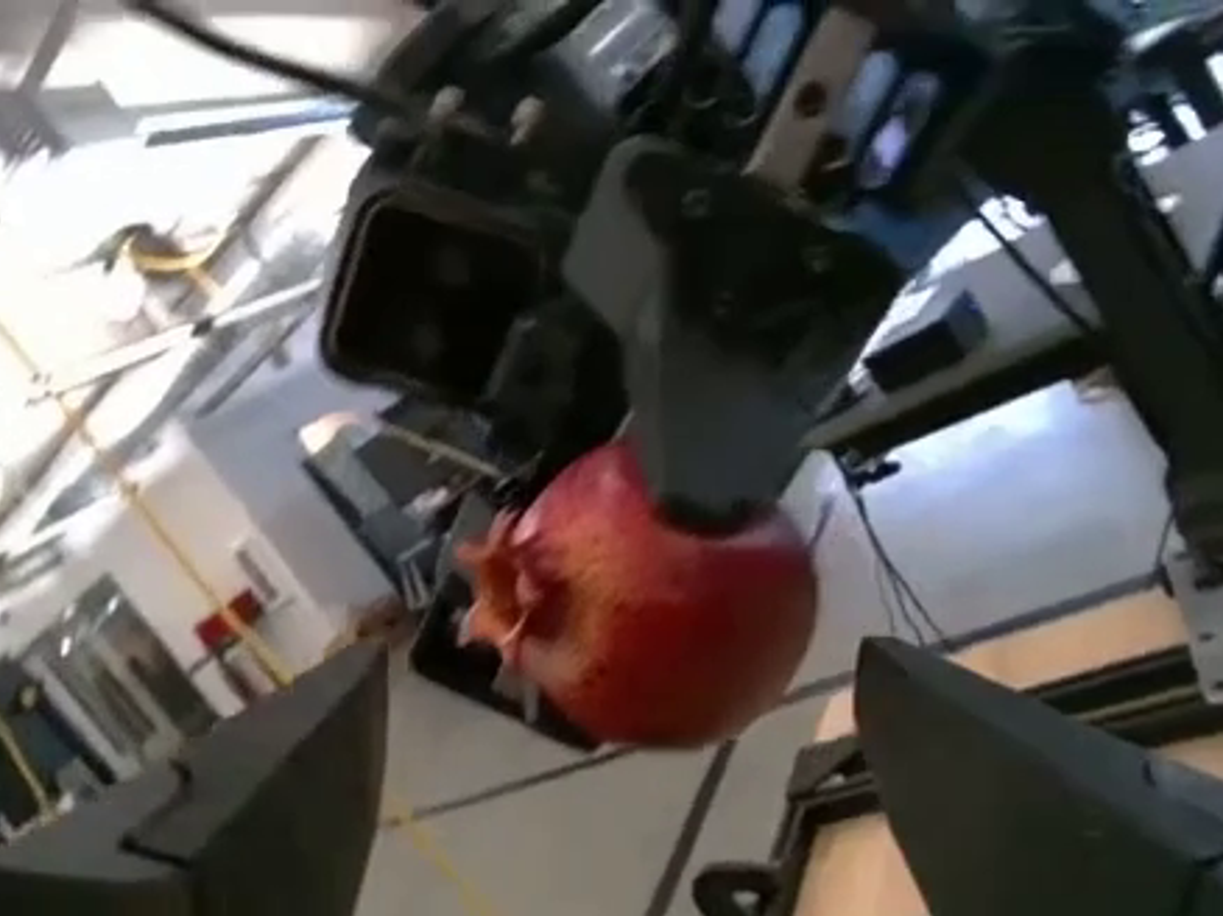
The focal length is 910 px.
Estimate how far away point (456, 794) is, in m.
3.479
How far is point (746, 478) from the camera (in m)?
0.122
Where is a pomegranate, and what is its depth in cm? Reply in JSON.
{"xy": [646, 615], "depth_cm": 11.7}
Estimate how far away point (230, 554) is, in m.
4.651
